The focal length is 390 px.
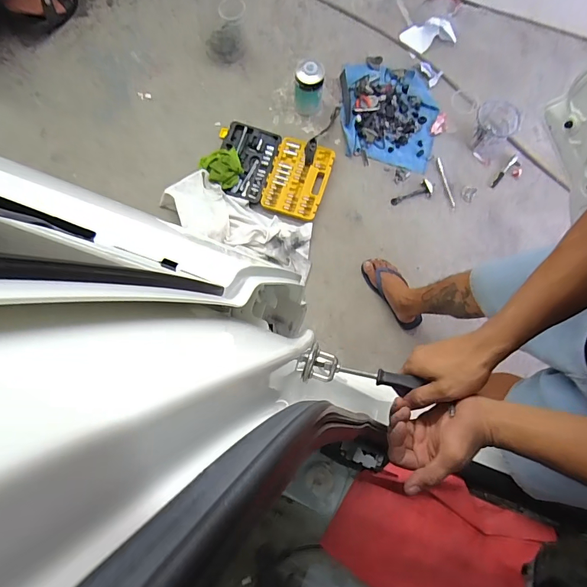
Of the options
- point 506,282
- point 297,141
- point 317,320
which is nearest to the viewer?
point 506,282

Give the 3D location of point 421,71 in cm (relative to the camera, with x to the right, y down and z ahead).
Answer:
(48.1, -82.3, 157.8)

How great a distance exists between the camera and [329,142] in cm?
150.3

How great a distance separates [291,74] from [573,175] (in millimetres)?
1056

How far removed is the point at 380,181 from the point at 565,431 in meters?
1.204

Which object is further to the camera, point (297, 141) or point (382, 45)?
point (382, 45)

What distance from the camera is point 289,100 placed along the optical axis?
1.571 metres

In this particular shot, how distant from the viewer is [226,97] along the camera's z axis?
154.7cm

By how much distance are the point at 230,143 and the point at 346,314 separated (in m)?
0.746

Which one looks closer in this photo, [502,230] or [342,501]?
[342,501]

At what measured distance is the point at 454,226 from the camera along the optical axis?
142.4cm

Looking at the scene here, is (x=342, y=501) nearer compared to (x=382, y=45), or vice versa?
(x=342, y=501)

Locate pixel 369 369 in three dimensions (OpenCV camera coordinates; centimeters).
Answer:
(24.8, 25.3, 127.6)

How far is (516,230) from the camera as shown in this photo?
1416 mm

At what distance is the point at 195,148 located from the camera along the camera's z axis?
5.014 feet

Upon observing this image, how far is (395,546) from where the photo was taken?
0.807 meters

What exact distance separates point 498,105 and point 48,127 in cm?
161.7

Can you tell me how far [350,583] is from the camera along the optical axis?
32.17 inches

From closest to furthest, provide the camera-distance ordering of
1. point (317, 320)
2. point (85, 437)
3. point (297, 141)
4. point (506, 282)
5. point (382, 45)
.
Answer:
point (85, 437), point (506, 282), point (317, 320), point (297, 141), point (382, 45)

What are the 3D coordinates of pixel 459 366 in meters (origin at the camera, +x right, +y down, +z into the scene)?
(0.180, 0.082, 0.428)

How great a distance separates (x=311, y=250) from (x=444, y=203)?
502 millimetres

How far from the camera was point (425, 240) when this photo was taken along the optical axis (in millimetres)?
1406

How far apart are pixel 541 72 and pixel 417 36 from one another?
497 mm
